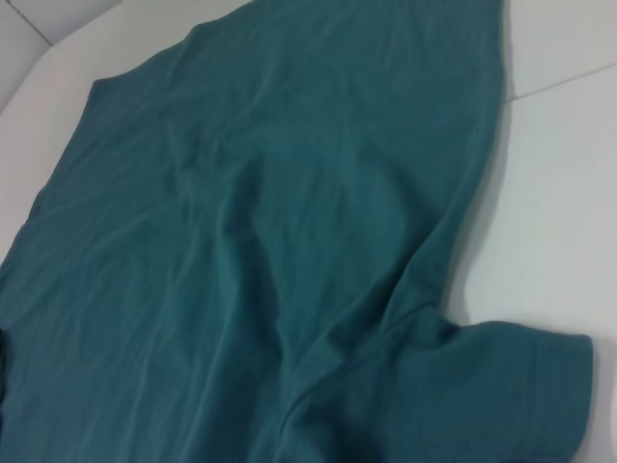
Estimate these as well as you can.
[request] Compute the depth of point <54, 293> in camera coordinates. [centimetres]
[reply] Roughly 49.6 centimetres.
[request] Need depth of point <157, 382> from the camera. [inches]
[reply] Looks like 13.8 inches.
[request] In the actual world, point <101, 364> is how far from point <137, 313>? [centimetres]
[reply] Roughly 4.0 centimetres in a straight line.
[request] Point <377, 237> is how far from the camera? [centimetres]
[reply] 31.9 centimetres.
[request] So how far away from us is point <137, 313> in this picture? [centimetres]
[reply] That's 40.9 centimetres.
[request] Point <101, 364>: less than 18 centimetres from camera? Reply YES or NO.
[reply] NO
